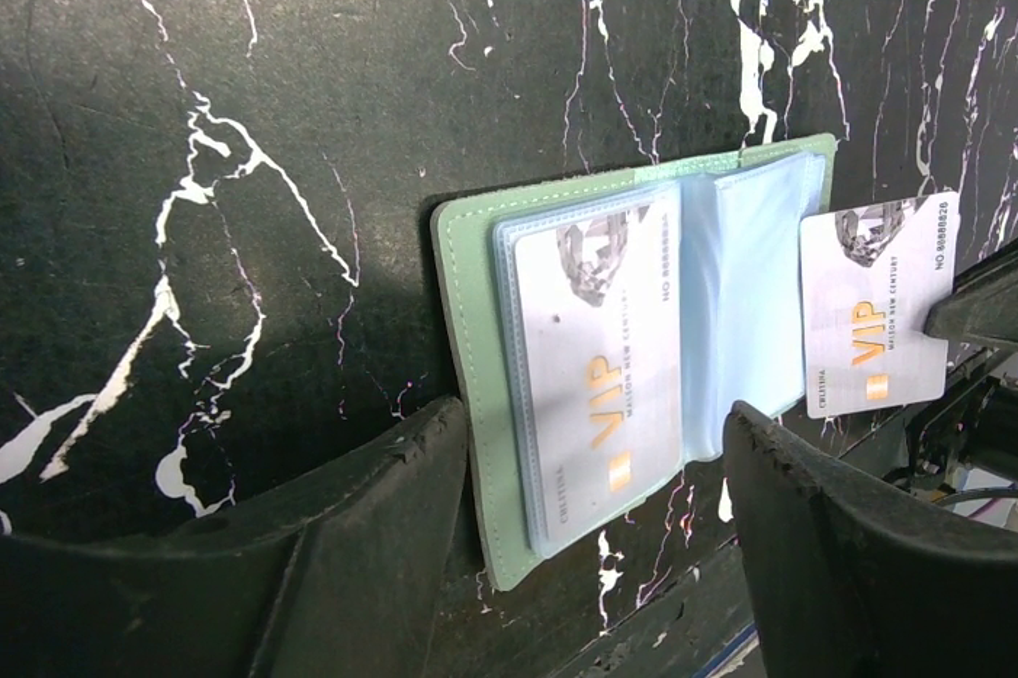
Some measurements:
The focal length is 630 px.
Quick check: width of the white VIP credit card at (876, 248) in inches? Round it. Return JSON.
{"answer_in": 2}
